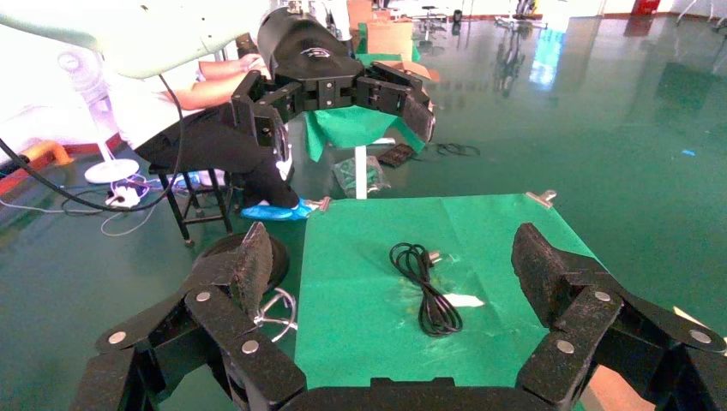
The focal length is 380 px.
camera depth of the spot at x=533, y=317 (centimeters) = 64.3
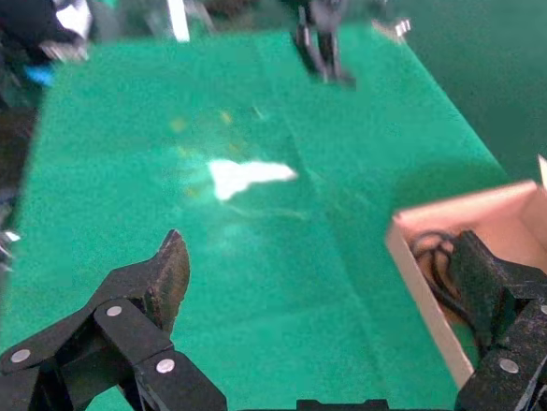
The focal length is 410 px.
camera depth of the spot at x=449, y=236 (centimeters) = 44.3
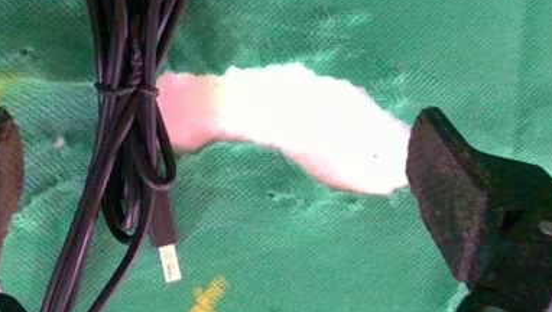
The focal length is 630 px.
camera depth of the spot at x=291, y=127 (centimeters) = 19.2
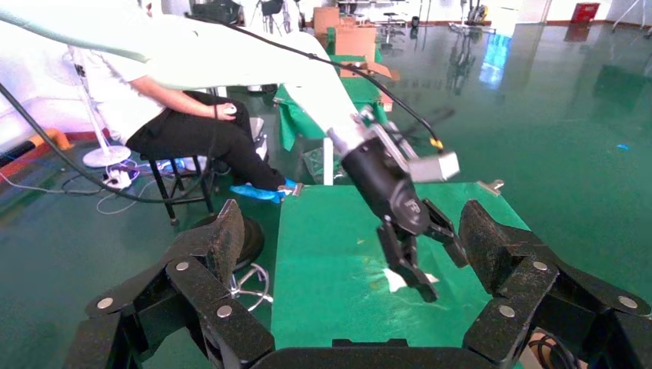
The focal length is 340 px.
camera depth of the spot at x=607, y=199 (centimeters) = 180.1
